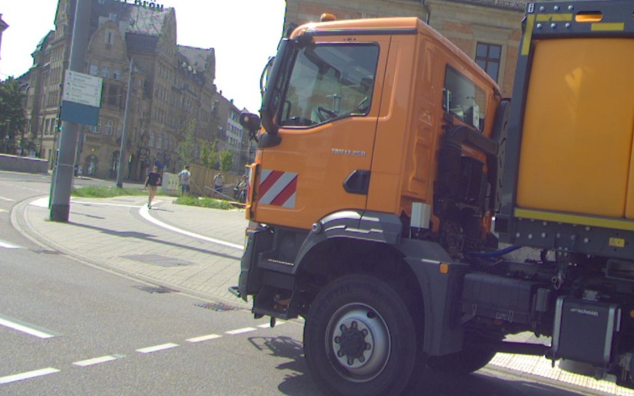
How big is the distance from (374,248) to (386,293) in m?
0.58

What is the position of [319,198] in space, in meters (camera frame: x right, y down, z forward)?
(0.04, 0.00, 5.30)

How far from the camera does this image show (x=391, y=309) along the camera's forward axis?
4.86 meters

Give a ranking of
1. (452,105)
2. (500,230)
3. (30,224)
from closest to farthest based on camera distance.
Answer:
(452,105)
(500,230)
(30,224)

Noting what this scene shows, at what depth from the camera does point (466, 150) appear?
5.17m

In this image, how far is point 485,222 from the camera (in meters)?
5.84

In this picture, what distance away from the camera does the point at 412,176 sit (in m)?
4.87

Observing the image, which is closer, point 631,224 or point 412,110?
point 631,224

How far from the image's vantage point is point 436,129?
5.06 m

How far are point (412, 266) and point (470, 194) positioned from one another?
2.48ft

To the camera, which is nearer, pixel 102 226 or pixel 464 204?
pixel 464 204

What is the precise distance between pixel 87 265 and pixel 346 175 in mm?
7564

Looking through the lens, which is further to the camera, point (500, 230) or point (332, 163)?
point (500, 230)

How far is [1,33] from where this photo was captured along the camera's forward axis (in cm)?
8129

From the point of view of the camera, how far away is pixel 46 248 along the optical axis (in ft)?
43.0

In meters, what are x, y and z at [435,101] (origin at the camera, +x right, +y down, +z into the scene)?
(0.94, -0.73, 5.02)

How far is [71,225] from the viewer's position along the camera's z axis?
17142mm

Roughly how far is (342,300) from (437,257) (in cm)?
89

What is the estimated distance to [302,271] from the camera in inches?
210

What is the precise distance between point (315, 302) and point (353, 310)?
1077 mm

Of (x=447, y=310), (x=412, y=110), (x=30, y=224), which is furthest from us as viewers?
(x=30, y=224)

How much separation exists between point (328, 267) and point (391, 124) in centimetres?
130

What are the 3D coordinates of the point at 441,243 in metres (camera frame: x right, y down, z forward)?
(0.95, 0.34, 4.84)
